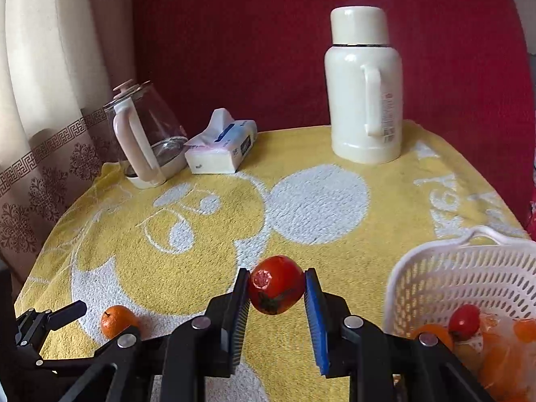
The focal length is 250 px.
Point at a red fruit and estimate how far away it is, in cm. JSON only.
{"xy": [275, 291], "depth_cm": 10.6}
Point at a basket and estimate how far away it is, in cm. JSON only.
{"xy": [479, 268], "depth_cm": 13.6}
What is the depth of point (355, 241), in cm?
24.9
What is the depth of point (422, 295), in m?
0.155
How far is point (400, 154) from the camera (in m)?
0.364
